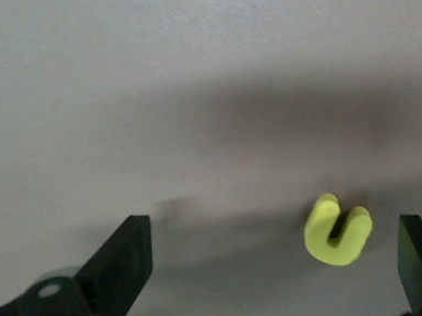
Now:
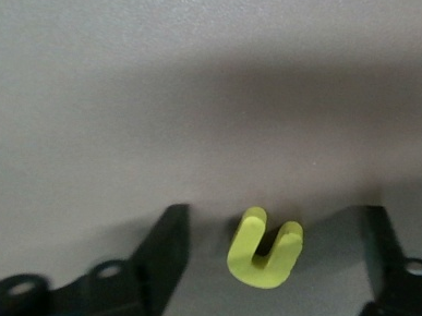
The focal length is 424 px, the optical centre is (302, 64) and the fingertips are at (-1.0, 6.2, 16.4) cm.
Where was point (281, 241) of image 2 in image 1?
[351, 223]
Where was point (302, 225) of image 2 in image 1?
[368, 209]
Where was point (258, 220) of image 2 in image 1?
[333, 204]
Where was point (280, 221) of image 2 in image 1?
[350, 205]
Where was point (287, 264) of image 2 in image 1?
[358, 244]
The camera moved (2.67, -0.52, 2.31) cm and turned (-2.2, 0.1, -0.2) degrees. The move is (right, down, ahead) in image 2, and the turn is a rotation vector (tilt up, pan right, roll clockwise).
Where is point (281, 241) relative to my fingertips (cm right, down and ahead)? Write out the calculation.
Match in image 1: (351, 223)
Lens distortion: small
Without the rotation = (351, 223) rotated by (2.2, -0.1, 0.2) degrees = (349, 205)
Shift in x = 349 − 281 = 68 px
Pixels from centre = 349 − 302 = 47 px
Depth = (focal length × move right − pixels from centre × move ahead) / shift = (424 × 2.67 − 47 × 2.31) / 68 = (1132.08 − 108.57) / 68 = 1023.51 / 68 = 15.1 cm
Right of the camera = (x − centre x) × depth / focal length = (281 − 302) × 15.1 / 424 = -0.7 cm
Down from the camera = (y − centre y) × depth / focal length = (241 − 64) × 15.1 / 424 = 6.3 cm
Offset = (right, down, depth) − fingertips = (-0.7, 6.3, 15.1) − (-1.0, 6.2, 16.4) = (0.3, 0.1, -1.3) cm
If I closed now, would that point be between the fingertips? yes
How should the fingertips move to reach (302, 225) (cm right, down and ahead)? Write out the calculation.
Match in image 1: (368, 209)
Lens distortion: small
Without the rotation = (368, 209) rotated by (2.2, -0.1, 0.2) degrees = (366, 191)
Shift in x = 366 − 302 = 64 px
Pixels from centre = 366 − 302 = 64 px
Depth = (focal length × move right − pixels from centre × move ahead) / shift = (424 × 2.67 − 64 × 2.31) / 64 = (1132.08 − 147.84) / 64 = 984.24 / 64 = 15.4 cm
Right of the camera = (x − centre x) × depth / focal length = (302 − 302) × 15.4 / 424 = 0.0 cm
Down from the camera = (y − centre y) × depth / focal length = (225 − 64) × 15.4 / 424 = 5.8 cm
Offset = (right, down, depth) − fingertips = (0.0, 5.8, 15.4) − (-1.0, 6.2, 16.4) = (1.0, -0.4, -1.0) cm
If I closed now, would that point be between the fingertips? yes
